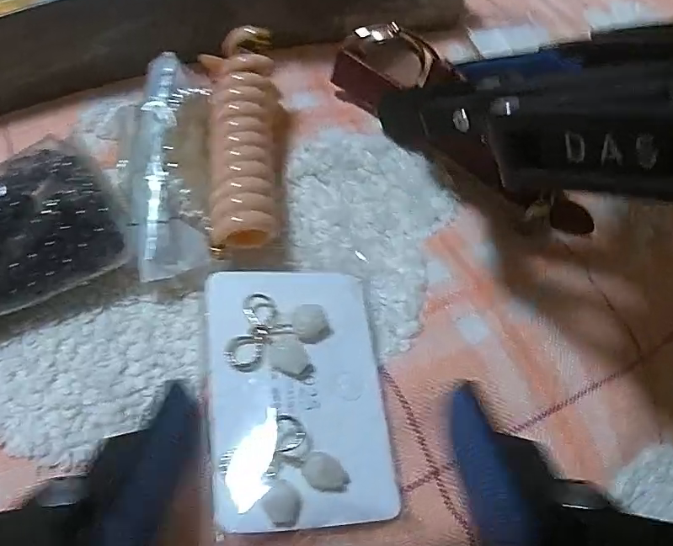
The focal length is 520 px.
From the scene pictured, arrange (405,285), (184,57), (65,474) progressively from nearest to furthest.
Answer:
(65,474)
(405,285)
(184,57)

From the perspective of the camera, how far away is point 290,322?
12.0 cm

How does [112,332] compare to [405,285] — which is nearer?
[112,332]

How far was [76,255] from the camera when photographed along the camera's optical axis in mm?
117

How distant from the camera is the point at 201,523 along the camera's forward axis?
10.1 centimetres

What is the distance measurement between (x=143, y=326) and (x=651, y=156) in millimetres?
120

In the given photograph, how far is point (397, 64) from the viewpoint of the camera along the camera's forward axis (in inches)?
6.86

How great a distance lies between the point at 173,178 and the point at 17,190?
43 mm

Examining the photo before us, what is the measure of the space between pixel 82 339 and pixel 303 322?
0.06 metres

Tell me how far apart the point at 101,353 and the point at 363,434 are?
0.07 metres

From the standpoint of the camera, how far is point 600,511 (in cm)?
6.7

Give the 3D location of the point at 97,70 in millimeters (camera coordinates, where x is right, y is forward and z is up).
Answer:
(-82, 157, 70)

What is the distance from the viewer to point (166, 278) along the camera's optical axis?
0.436ft

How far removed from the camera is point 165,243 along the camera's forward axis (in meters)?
0.13

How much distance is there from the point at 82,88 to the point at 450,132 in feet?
0.41

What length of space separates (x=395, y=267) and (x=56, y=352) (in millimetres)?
94

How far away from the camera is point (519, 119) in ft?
0.31

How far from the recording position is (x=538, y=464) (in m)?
0.08

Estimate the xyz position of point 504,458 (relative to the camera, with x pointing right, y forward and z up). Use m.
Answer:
(0.031, 0.087, -0.034)

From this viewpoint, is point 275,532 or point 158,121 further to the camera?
point 158,121

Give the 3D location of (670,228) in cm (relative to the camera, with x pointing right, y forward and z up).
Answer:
(12.8, 16.9, 1.7)

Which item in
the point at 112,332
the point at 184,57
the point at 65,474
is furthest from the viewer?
the point at 184,57

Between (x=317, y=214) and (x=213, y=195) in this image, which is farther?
(x=317, y=214)
